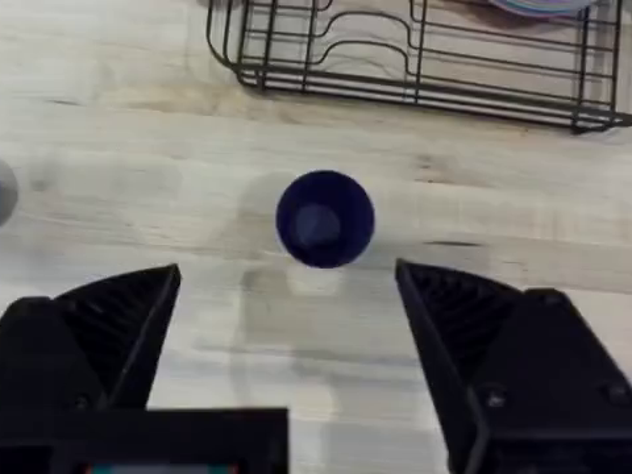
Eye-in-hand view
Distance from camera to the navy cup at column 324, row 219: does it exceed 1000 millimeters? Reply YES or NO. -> NO.
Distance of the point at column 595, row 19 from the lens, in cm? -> Looks like 50.8 centimeters.
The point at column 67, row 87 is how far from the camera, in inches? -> 18.1 inches.
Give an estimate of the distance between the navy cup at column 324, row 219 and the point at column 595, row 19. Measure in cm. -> Looks like 34.5 centimeters.
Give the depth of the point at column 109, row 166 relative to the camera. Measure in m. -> 0.459 meters.
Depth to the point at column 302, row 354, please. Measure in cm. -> Looks like 46.3 centimeters.
